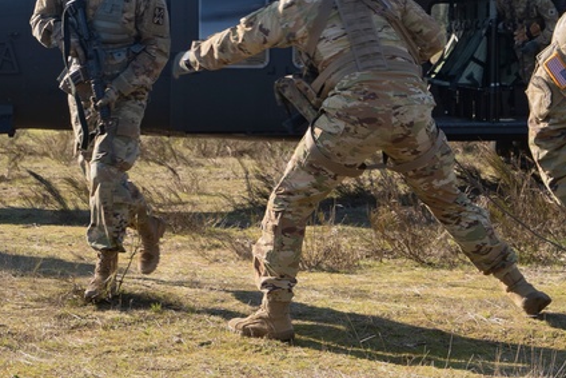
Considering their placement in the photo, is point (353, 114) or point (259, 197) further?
point (259, 197)

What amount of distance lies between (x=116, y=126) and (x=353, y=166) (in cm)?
147

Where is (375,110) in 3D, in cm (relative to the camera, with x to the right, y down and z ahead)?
(42, -36, 528)

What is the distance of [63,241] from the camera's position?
8376 millimetres

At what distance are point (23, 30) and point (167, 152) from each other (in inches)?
165

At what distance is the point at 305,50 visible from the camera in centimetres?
548

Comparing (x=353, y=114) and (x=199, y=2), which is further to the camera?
(x=199, y=2)

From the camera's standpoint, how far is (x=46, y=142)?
47.5ft

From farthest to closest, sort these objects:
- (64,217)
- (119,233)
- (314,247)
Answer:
(64,217) > (314,247) > (119,233)

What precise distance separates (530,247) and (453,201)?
239cm

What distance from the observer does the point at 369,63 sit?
17.4 feet

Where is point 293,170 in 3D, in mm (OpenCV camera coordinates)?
(46, -88, 5438)

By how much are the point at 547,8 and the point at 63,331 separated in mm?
5936

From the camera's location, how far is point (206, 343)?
215 inches

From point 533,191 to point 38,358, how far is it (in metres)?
4.84

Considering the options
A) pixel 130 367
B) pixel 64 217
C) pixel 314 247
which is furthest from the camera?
pixel 64 217

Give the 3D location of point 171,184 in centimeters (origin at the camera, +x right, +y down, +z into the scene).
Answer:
(-110, -4, 1146)

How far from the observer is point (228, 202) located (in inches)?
413

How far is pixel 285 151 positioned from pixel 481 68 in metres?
2.87

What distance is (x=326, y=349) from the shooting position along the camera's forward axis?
5476 mm

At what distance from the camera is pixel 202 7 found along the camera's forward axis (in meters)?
9.92

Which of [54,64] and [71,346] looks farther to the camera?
[54,64]

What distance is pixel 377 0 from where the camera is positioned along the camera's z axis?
17.5 ft
